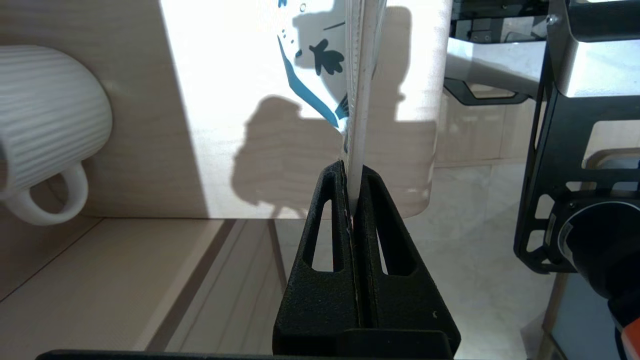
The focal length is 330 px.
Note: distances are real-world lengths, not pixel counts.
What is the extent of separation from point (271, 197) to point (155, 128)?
11.4cm

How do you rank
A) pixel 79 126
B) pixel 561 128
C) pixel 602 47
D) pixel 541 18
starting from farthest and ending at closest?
1. pixel 541 18
2. pixel 561 128
3. pixel 602 47
4. pixel 79 126

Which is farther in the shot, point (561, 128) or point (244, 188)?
point (561, 128)

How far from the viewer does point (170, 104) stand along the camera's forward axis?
26.2 centimetres

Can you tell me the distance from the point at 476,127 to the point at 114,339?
1056 millimetres

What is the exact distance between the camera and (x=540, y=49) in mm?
677

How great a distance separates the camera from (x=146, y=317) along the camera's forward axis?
8.26 inches

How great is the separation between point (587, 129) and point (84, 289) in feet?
1.59

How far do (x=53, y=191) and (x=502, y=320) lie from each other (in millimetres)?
1658

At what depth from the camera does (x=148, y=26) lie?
0.24 meters

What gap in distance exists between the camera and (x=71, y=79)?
0.23 m

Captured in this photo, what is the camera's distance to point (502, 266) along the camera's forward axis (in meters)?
1.27

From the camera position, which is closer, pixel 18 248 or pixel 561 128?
pixel 18 248

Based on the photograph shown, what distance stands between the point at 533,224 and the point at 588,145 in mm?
110

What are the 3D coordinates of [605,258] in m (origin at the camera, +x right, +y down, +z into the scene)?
(0.285, 0.075, 0.316)

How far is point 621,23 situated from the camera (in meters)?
0.29

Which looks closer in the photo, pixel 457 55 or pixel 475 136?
pixel 457 55

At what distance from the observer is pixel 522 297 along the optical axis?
1344 mm

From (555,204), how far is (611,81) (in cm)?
14.2

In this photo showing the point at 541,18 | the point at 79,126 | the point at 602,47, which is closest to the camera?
the point at 79,126

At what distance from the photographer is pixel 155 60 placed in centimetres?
24.8

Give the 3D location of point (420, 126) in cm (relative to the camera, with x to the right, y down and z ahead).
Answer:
(8.1, -4.5, 25.7)

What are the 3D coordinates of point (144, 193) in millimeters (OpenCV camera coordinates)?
(-164, 10, 302)
